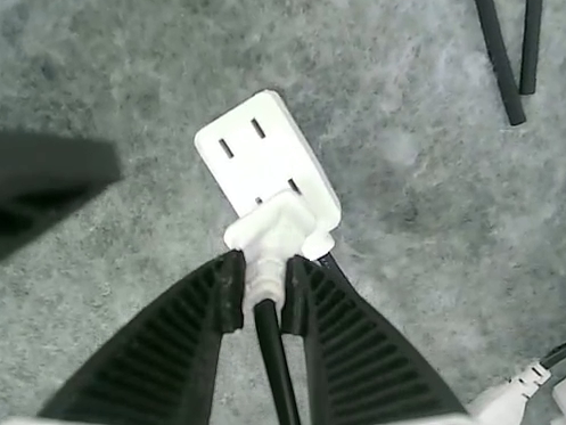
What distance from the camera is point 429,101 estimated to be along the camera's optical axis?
0.176m

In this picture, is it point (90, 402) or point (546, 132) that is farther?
point (546, 132)

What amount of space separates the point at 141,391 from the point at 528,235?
0.160m

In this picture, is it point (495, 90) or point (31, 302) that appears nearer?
point (495, 90)

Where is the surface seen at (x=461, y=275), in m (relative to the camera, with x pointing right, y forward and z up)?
(0.070, 0.200, -0.025)

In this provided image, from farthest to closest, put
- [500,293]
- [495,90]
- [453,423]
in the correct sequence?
1. [500,293]
2. [495,90]
3. [453,423]

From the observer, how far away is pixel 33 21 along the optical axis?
0.544 ft

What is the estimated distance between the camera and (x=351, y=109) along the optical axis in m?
0.177

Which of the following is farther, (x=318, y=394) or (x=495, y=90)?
(x=495, y=90)

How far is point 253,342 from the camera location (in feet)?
0.690

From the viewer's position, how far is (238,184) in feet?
0.546

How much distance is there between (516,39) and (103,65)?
13.8cm

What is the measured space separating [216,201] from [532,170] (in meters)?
0.116

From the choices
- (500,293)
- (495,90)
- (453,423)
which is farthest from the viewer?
(500,293)

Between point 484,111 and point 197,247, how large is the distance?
0.115 m

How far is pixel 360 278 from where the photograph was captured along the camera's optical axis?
7.88 inches

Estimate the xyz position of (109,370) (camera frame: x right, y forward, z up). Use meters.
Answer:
(-0.029, 0.090, -0.027)

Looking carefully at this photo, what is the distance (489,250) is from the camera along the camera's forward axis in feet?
0.644

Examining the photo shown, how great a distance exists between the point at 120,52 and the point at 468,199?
0.133 metres

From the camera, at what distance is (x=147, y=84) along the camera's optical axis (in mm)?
173

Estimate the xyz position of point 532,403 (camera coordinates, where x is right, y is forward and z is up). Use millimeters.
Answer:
(108, 223, -83)

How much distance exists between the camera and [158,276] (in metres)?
0.200
